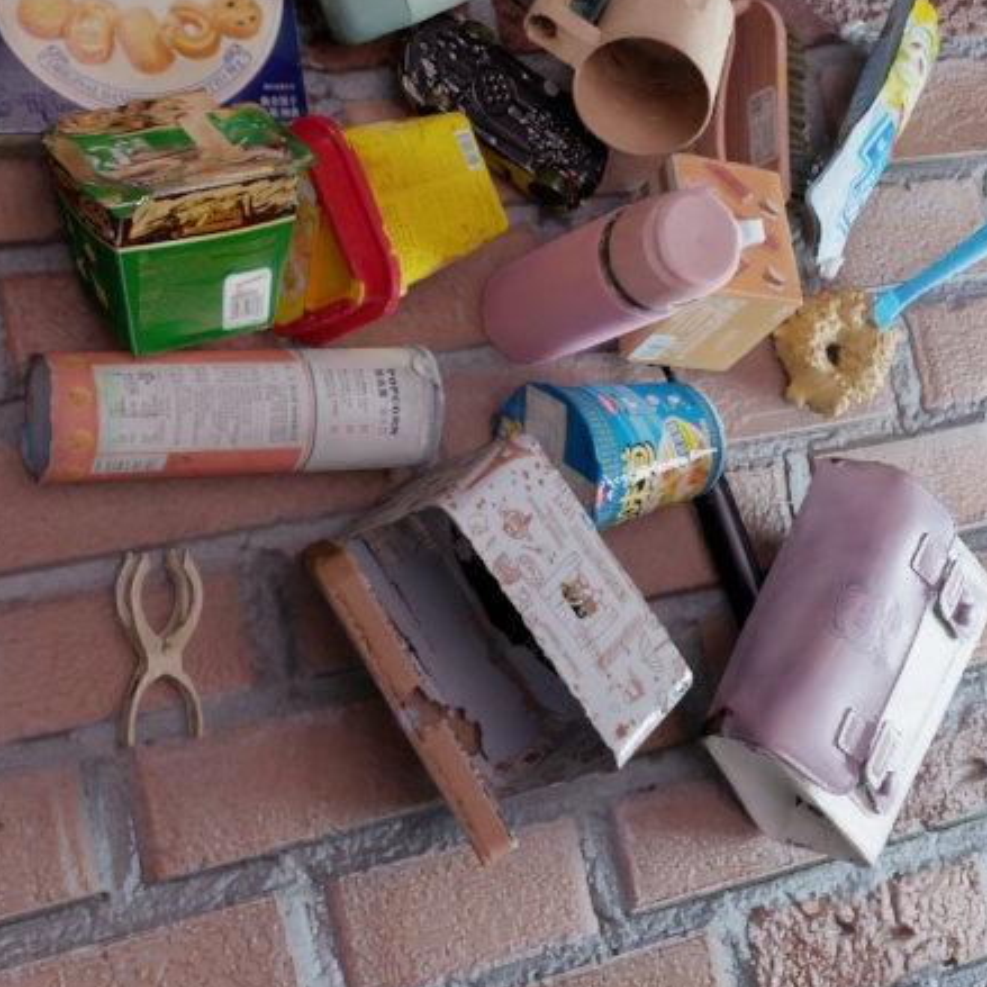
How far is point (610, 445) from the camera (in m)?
1.16
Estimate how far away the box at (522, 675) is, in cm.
109.4
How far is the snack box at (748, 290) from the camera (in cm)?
124.5
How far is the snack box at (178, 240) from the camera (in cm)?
107.2
